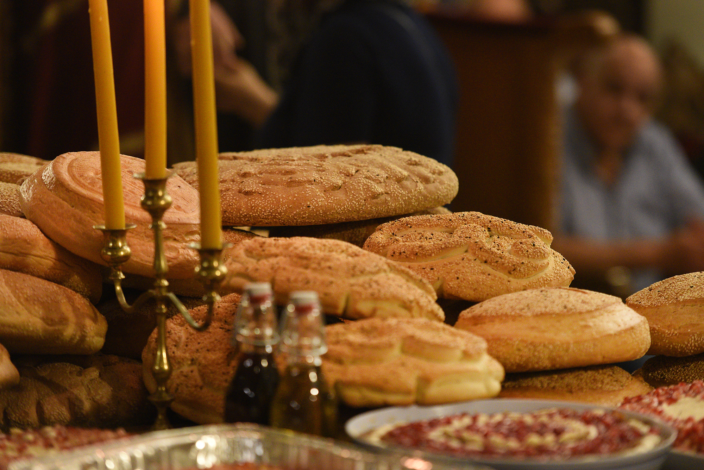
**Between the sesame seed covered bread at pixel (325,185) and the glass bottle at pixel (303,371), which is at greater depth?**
sesame seed covered bread

